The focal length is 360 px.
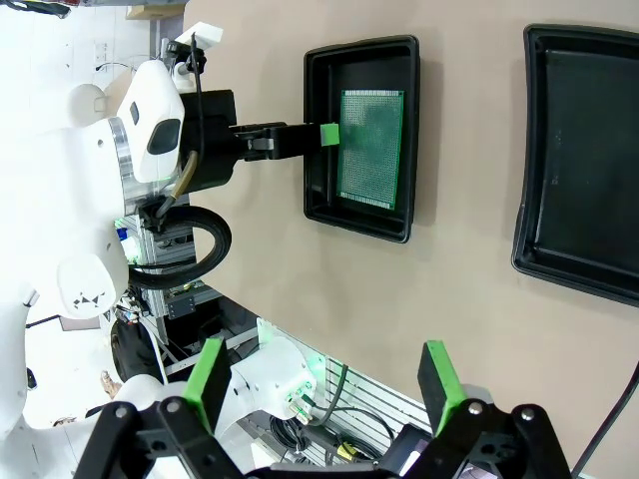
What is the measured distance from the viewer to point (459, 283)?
1.058 ft

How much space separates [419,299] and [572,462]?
0.833ft

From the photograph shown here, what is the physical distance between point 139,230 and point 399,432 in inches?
55.41

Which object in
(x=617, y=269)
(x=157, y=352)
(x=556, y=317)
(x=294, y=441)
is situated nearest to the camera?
(x=617, y=269)

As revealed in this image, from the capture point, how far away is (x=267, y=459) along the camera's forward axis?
101.6 cm

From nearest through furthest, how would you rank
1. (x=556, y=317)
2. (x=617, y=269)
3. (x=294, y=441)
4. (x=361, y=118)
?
(x=617, y=269)
(x=556, y=317)
(x=361, y=118)
(x=294, y=441)

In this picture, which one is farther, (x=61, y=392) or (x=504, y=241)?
(x=61, y=392)

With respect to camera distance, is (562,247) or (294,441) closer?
(562,247)

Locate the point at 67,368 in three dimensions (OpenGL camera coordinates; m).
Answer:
(-2.091, -0.992, -2.319)

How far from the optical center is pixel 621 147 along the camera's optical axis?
18.7cm

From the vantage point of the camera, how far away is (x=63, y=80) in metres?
2.186

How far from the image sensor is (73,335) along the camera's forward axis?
2.354 m

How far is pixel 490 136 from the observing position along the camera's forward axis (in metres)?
0.267

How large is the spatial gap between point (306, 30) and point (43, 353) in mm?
3059

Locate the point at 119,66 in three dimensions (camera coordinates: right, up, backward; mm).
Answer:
(-1765, 1611, -2505)

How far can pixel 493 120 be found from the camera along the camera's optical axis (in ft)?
0.854

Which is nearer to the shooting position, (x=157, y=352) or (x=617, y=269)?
(x=617, y=269)

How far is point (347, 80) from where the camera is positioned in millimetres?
354

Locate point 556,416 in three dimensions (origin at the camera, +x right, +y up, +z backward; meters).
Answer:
(0.230, -0.163, -0.265)

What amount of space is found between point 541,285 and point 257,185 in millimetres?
399

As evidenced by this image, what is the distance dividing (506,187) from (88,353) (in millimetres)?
3155

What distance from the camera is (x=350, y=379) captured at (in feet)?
2.238

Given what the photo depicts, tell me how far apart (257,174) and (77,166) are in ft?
1.031
